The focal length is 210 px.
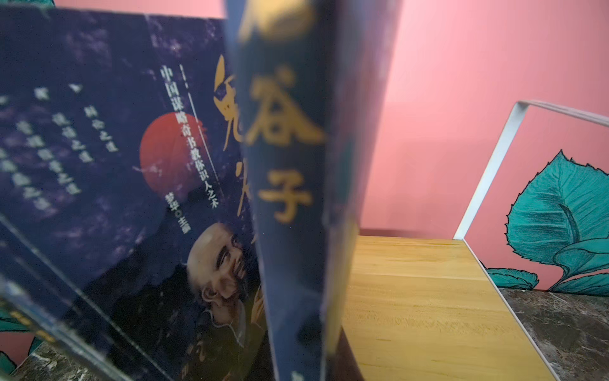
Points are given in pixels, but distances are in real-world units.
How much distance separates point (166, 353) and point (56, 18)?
0.419ft

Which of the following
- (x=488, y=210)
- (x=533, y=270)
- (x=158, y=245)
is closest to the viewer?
(x=158, y=245)

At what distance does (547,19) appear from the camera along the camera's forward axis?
256 millimetres

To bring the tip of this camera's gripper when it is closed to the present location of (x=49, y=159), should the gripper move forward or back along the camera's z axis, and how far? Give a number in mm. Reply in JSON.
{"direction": "back", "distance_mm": 30}

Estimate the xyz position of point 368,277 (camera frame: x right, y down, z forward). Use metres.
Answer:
(0.072, 0.080, 0.230)

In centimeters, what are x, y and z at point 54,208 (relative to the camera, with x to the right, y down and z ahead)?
(-7.8, 0.3, 6.7)

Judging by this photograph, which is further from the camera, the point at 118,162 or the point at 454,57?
the point at 454,57

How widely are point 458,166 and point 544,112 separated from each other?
11.7 centimetres

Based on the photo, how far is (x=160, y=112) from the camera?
0.090 meters

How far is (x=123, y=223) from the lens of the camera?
84 mm

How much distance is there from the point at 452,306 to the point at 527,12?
33.3cm

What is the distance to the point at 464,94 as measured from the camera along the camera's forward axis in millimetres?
305

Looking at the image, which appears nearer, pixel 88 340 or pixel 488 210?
pixel 88 340

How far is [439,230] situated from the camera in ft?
1.369

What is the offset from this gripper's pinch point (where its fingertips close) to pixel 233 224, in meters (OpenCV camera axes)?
(-0.044, -0.033, 0.047)

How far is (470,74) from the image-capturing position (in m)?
0.292

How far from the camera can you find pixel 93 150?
7.3 centimetres

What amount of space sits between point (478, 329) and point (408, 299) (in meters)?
0.056

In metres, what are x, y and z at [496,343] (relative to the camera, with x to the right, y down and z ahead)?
(0.159, 0.111, 0.174)

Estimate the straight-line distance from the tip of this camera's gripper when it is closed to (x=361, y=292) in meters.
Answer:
0.143

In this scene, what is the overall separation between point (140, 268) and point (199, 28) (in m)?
0.103

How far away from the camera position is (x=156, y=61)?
8.5 cm

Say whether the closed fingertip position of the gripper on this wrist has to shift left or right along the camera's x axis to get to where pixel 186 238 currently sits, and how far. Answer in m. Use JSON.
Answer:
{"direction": "left", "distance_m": 0.059}

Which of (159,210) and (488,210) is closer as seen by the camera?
(159,210)

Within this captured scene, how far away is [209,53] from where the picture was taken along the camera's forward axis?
0.104 m

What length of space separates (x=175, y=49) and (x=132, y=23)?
16 millimetres

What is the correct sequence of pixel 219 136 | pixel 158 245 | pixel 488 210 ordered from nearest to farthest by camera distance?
pixel 158 245 → pixel 219 136 → pixel 488 210
